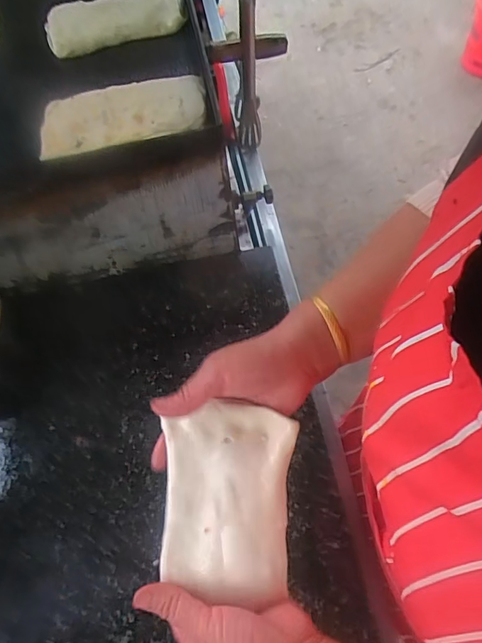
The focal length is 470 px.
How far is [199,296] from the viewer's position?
61.3 cm

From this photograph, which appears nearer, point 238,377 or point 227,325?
point 238,377

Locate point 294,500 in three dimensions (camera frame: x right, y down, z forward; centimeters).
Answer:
(5.5, 18.3, 47.4)

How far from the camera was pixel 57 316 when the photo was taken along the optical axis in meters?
0.608

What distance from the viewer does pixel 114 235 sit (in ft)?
1.843

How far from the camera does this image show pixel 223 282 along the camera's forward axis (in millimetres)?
621

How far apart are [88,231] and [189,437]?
290mm

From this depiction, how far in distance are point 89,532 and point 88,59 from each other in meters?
0.524

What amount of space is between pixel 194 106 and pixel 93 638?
1.707 ft

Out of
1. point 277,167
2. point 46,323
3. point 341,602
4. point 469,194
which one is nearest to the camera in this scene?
point 469,194

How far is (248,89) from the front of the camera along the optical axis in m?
0.699

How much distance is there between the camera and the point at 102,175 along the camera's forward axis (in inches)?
18.89

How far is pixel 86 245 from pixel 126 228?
0.053 meters

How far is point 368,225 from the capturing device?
67.87 inches

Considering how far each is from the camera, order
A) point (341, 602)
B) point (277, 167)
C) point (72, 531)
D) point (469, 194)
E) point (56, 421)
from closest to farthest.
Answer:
point (469, 194), point (341, 602), point (72, 531), point (56, 421), point (277, 167)

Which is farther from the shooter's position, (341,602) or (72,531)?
(72,531)

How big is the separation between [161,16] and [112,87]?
0.417 feet

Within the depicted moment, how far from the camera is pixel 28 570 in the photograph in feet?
1.510

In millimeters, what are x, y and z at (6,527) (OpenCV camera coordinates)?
(-241, 212, 480)

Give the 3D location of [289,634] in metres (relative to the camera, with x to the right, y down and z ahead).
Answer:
(0.033, 0.211, 0.311)

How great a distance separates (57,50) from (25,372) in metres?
0.376

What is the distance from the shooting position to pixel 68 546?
18.45 inches

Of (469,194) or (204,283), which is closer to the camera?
(469,194)
